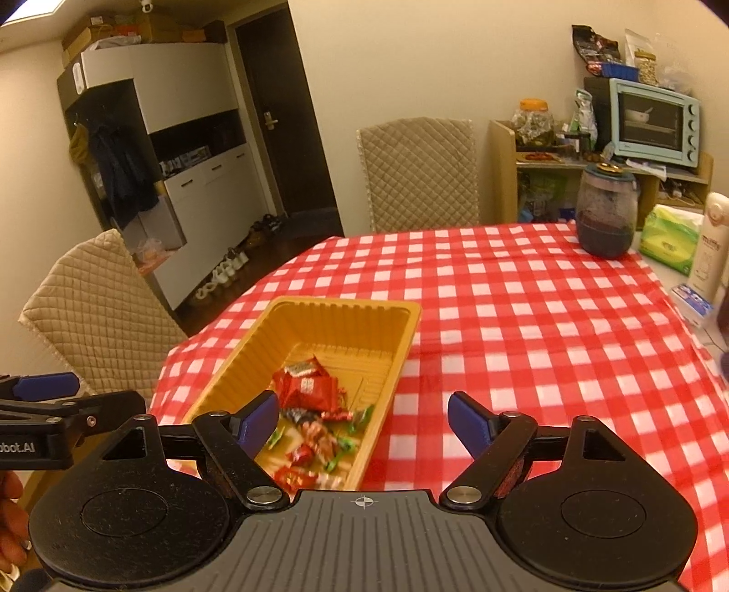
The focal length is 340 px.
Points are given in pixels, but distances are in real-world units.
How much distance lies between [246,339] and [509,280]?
41.3 cm

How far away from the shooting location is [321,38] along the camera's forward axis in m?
1.090

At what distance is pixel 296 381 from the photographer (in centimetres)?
36.6

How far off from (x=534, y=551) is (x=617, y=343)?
0.450 m

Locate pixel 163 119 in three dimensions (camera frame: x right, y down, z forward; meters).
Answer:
(-1.400, -1.363, 1.792)

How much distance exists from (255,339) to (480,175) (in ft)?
4.189

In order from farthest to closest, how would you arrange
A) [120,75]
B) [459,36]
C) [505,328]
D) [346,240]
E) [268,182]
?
[268,182], [120,75], [459,36], [346,240], [505,328]

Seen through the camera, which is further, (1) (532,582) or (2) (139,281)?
(2) (139,281)

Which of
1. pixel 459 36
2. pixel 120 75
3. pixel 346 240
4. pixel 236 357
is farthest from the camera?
pixel 120 75

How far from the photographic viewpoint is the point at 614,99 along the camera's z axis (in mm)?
756

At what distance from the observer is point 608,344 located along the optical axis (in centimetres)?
36.7

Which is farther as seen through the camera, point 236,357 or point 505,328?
point 505,328

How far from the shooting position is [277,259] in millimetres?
2613

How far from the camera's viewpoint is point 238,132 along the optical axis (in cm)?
273.9

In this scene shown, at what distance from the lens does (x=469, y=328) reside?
454 millimetres

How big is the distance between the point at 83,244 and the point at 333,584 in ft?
3.517

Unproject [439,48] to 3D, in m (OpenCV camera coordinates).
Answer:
(0.306, -1.076, 1.040)

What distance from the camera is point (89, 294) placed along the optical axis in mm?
725

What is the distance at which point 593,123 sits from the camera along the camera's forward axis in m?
0.927

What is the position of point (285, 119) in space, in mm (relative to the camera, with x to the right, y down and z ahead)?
(-742, -1850, 2791)

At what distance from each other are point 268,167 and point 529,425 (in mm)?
3456

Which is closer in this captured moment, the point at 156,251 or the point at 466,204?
the point at 466,204

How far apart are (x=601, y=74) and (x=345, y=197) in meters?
1.280
